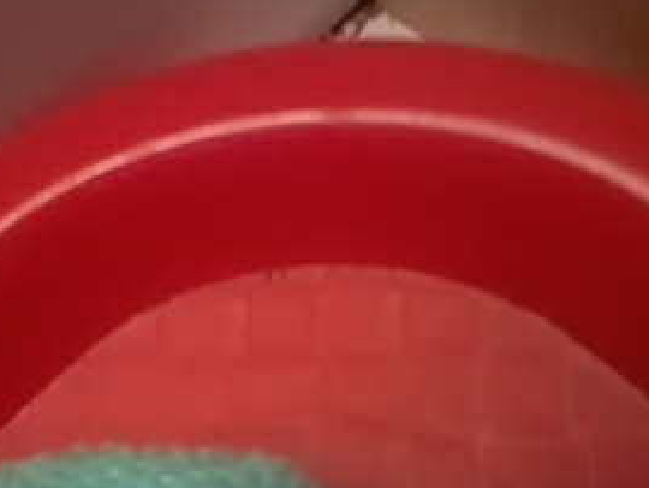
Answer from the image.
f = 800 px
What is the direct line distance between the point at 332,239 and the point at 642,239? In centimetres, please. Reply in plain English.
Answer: Measured point to point, the point at 332,239 and the point at 642,239 are 3.2 centimetres apart.
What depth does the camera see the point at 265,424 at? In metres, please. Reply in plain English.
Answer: From the lens, the point at 265,424 is about 0.086 metres away.
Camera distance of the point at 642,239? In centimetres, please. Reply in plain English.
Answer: From the lens, the point at 642,239 is about 7.7 centimetres away.
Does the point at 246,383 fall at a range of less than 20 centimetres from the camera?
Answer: yep
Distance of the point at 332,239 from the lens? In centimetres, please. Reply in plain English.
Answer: The distance between the lens and the point at 332,239 is 9.2 centimetres.
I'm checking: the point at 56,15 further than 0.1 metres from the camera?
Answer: nope
